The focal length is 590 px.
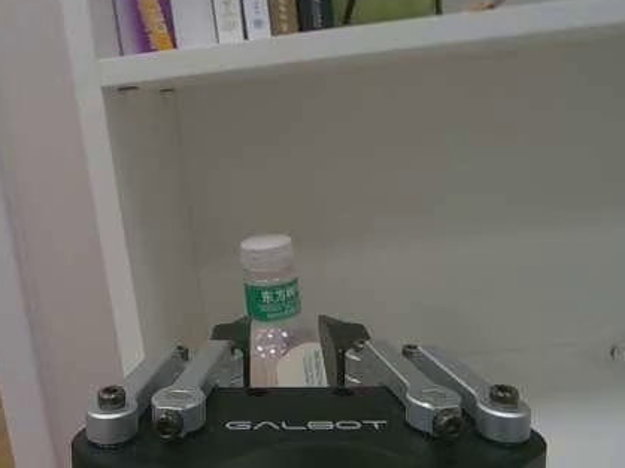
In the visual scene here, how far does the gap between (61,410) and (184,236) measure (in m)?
0.30

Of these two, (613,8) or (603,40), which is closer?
(613,8)

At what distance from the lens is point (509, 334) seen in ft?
2.24

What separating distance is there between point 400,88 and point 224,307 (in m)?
0.31

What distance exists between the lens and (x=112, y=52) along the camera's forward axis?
0.41 m

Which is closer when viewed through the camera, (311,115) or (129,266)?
(129,266)

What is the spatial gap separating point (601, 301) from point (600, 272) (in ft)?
0.11

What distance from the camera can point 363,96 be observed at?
0.61 meters

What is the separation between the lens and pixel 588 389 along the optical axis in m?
0.59

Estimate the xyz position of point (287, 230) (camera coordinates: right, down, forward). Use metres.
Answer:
(-0.029, -0.005, 0.644)

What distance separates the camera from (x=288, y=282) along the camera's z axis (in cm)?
43.3

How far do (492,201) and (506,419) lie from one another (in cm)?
53.8

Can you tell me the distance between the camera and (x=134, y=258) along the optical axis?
415mm

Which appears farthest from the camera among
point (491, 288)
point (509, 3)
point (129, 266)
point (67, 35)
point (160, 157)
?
point (491, 288)

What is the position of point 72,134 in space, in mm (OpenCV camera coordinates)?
(-266, -110, 621)

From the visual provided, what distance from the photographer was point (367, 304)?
669 mm

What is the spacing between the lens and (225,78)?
457 mm

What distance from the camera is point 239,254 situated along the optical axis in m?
0.65

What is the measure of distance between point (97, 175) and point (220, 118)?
24.8 centimetres

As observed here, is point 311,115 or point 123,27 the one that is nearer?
point 123,27

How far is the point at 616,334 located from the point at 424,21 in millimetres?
475

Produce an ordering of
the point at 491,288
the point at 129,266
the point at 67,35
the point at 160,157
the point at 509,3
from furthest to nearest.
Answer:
the point at 491,288 → the point at 509,3 → the point at 160,157 → the point at 129,266 → the point at 67,35

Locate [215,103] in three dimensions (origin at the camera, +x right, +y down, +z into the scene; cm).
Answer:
(-10.4, -13.9, 61.1)
